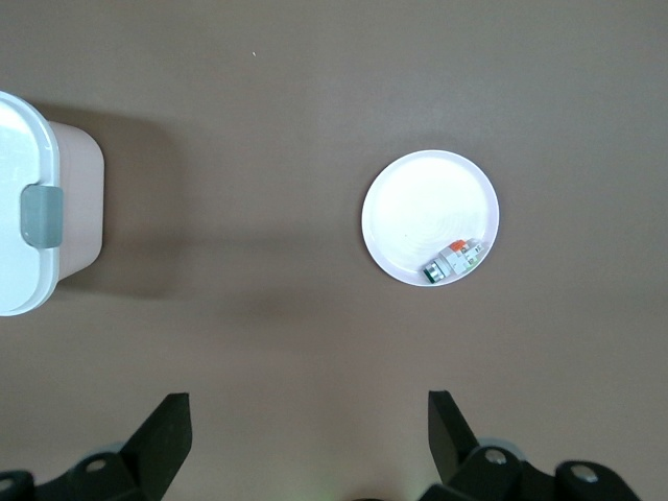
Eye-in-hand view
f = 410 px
The arm's lateral step to align the jaws with the plate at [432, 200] is 0.148 m to the right.
The gripper, to aim squarely at the plate, must move in the image up.
In the pointing direction, the distance still to close between the jaws and the plate is 0.408 m.
